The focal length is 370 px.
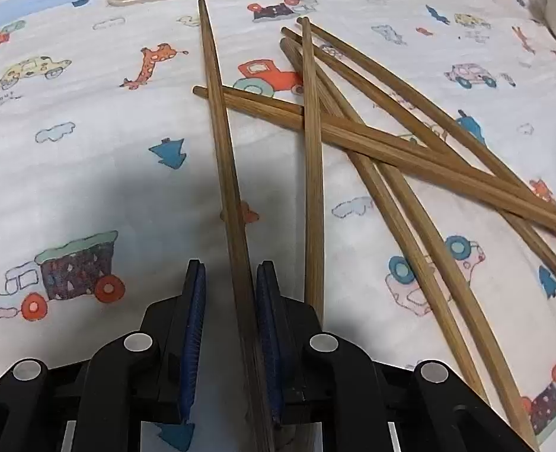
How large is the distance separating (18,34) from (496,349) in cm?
33.3

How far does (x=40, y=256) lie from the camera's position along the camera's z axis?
0.390 feet

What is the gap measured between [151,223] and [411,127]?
0.14 m

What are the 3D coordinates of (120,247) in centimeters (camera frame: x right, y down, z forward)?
(-5.9, 0.9, 12.8)

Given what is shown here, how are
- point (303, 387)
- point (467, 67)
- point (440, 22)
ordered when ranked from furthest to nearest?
point (440, 22), point (467, 67), point (303, 387)

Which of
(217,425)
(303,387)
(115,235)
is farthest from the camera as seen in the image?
(115,235)

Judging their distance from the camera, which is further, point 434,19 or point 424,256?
point 434,19

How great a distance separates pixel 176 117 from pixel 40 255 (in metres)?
0.09

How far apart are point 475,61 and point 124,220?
10.89 inches

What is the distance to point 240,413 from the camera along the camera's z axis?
10.9cm

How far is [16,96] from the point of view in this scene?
0.15 metres

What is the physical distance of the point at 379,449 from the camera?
55 mm

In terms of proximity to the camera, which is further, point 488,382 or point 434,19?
point 434,19

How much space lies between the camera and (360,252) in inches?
5.68

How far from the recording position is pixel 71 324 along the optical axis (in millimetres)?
110

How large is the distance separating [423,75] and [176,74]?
0.16 meters

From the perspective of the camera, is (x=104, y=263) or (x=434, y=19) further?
(x=434, y=19)

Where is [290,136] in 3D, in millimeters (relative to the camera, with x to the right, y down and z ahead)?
(6, -41, 168)

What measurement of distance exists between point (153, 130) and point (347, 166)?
0.298 ft

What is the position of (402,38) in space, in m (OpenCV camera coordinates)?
(0.097, -0.135, 0.235)

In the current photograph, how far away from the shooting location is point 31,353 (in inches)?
4.00

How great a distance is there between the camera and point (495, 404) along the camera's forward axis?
11.8 centimetres

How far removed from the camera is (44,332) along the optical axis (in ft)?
0.35
